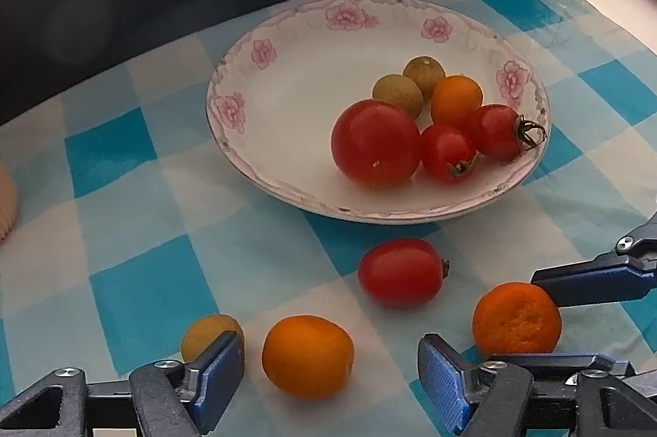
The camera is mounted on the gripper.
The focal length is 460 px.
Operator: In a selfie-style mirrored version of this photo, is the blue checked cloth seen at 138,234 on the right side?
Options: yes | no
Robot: yes
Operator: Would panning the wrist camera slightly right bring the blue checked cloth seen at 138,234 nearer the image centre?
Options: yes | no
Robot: no
